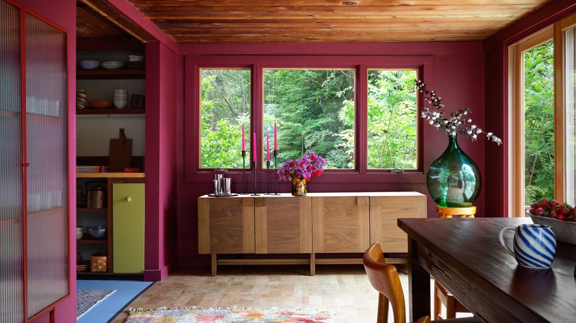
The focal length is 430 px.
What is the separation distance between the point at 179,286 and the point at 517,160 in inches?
132

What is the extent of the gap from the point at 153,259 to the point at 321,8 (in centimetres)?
273

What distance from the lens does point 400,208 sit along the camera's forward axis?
13.5ft

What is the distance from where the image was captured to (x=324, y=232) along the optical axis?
4110 millimetres

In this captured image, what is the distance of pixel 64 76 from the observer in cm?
236

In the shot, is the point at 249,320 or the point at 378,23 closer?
the point at 249,320

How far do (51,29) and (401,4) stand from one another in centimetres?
244

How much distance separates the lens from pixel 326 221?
4108mm

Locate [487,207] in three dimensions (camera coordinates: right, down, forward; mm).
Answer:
(2111, 489, 4462)

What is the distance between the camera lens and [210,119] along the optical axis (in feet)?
15.4

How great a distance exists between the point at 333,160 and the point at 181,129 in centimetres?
167

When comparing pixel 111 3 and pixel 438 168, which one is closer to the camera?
pixel 111 3

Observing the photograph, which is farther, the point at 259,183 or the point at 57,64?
the point at 259,183

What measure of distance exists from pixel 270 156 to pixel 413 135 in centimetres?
158

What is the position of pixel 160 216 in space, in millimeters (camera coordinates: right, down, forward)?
(-1217, 525, 4133)

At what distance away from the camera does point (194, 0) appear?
10.7 feet

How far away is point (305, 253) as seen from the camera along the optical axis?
4557 millimetres

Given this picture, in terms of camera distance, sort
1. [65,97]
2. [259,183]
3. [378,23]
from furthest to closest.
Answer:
1. [259,183]
2. [378,23]
3. [65,97]

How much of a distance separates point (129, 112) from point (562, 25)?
3919 millimetres

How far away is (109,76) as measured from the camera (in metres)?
4.48

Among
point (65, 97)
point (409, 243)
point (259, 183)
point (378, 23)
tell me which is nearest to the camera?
point (409, 243)

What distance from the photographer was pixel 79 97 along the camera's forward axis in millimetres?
4357

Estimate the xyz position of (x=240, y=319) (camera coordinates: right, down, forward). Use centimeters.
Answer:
(-33, 110, 301)
